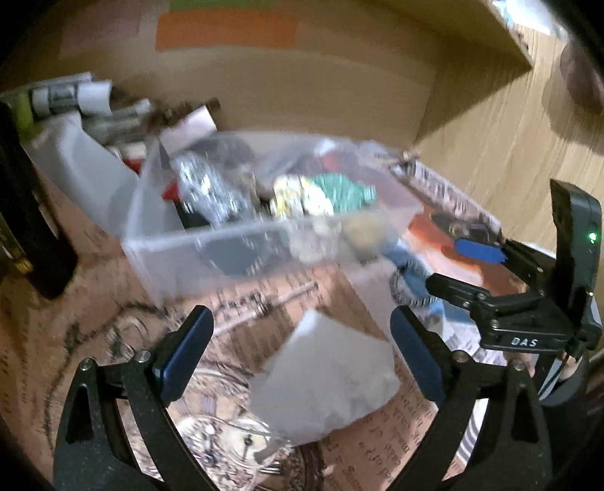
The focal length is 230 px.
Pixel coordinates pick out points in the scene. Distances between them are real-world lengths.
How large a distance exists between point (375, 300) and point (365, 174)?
16.0 centimetres

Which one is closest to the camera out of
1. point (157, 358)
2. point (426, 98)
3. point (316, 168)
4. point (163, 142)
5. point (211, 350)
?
point (157, 358)

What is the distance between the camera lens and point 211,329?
10.2 centimetres

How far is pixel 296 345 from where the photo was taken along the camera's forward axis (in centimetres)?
13.5

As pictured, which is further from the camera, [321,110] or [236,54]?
[321,110]

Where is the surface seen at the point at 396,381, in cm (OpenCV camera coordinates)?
(5.9, 8.5, 11.8)

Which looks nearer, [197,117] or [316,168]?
[197,117]

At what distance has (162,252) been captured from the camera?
12.3cm

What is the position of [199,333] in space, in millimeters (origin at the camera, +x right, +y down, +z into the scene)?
(-45, 39, 90)

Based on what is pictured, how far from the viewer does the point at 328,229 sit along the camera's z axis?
0.579 feet

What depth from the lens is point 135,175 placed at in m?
0.208

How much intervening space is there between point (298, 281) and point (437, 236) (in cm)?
23.2

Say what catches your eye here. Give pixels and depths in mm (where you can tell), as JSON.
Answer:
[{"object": "printed paper", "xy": [76, 339]}, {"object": "crumpled white sheet", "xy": [324, 382], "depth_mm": 114}, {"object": "silvery bag", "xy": [205, 189], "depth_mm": 149}, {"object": "clear plastic bin", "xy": [234, 241]}, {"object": "green cloth", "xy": [345, 190], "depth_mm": 232}]

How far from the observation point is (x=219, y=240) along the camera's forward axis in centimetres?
13.7

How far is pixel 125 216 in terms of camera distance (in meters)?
0.201

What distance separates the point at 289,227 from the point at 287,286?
6.4 centimetres

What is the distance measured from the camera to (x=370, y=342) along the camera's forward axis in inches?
5.49

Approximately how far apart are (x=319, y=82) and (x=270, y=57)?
3.64 inches
